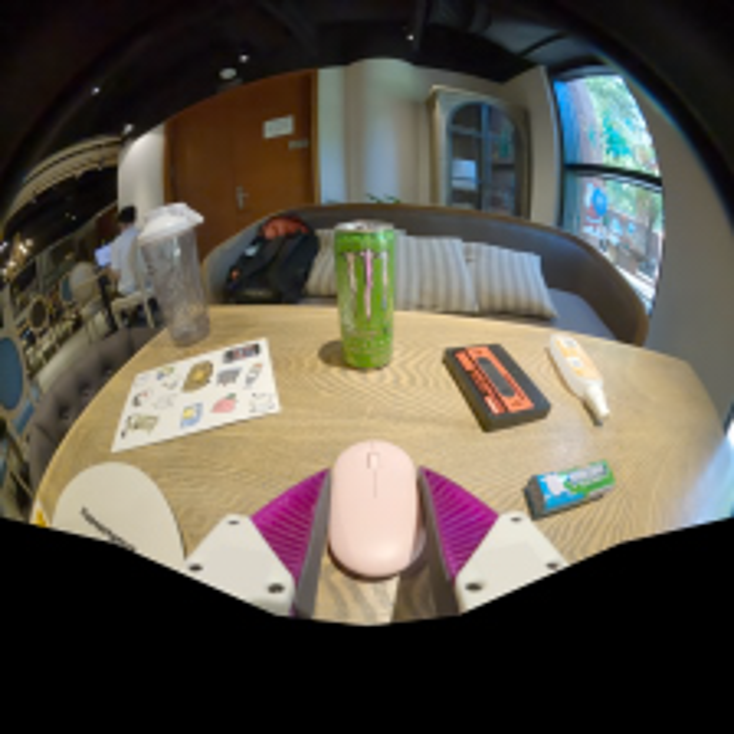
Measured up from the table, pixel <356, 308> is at 75 millimetres.
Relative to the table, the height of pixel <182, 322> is 39 millimetres.
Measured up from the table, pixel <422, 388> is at 0 millimetres.
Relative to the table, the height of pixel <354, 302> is 80 millimetres.
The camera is 189 millimetres above the table.
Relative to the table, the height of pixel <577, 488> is 20 millimetres.
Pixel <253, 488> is 0 millimetres above the table.
